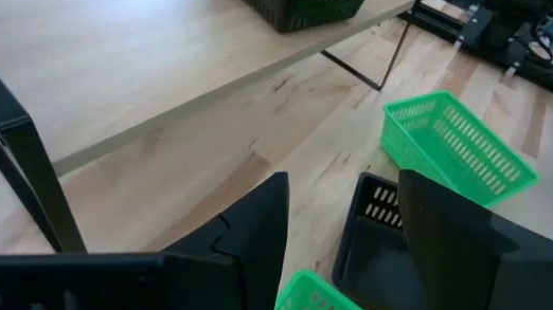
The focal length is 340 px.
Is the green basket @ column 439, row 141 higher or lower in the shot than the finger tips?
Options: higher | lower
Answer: higher
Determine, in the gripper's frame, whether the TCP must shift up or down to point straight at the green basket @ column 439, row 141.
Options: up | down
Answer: down
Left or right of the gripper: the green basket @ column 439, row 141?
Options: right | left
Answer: right
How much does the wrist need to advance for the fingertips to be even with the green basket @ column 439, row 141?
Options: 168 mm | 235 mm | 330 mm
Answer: 330 mm
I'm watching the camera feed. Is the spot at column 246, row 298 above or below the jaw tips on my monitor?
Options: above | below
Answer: below
